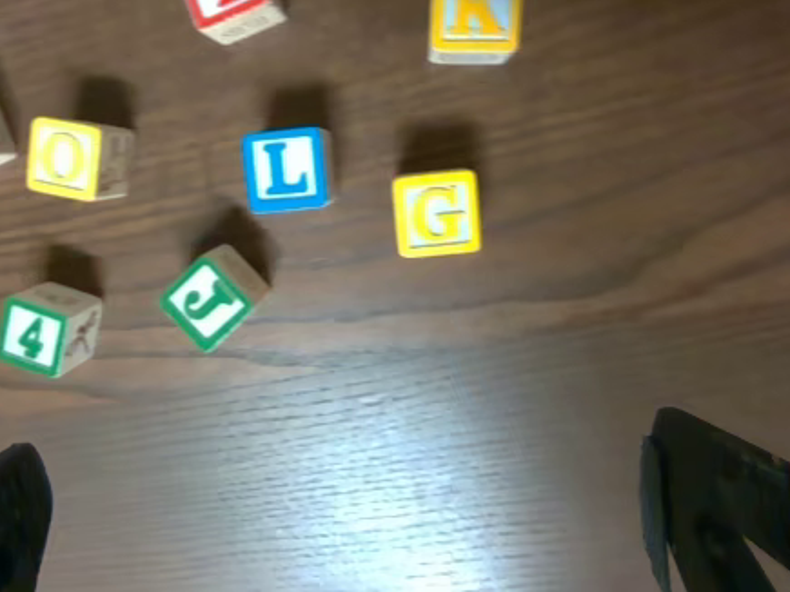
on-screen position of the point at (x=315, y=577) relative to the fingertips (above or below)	Below
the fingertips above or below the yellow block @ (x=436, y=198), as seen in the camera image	Below
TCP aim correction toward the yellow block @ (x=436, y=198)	Right by 0.039 metres; up by 0.002 metres
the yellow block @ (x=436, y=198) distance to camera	0.216 metres
